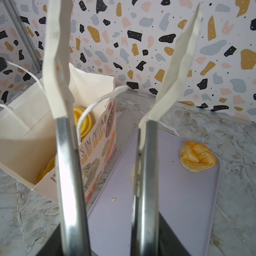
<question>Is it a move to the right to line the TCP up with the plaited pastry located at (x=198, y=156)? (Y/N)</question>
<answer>Y</answer>
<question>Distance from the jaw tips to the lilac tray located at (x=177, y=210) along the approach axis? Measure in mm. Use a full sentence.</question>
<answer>Along the gripper's pointing direction, the lilac tray located at (x=177, y=210) lies ahead of the fingertips by 175 mm.</answer>
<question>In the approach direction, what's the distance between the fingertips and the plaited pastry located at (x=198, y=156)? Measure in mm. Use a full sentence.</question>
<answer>Only counting the approach direction, the plaited pastry located at (x=198, y=156) is forward of the fingertip plane by 263 mm.</answer>
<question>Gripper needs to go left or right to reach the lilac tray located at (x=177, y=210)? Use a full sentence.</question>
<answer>The lilac tray located at (x=177, y=210) lies to the gripper's right.</answer>
